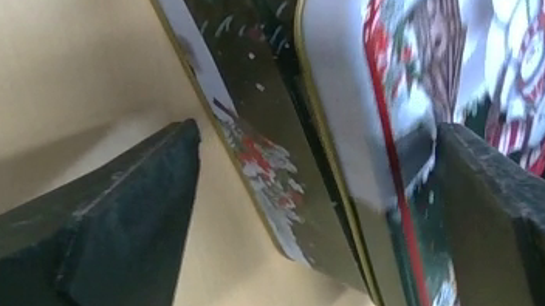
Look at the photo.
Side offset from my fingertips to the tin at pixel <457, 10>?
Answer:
3.3 centimeters right
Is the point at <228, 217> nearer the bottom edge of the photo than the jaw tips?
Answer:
yes
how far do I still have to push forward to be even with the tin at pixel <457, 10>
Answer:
1.9 centimeters
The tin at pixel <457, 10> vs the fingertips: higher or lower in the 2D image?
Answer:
higher
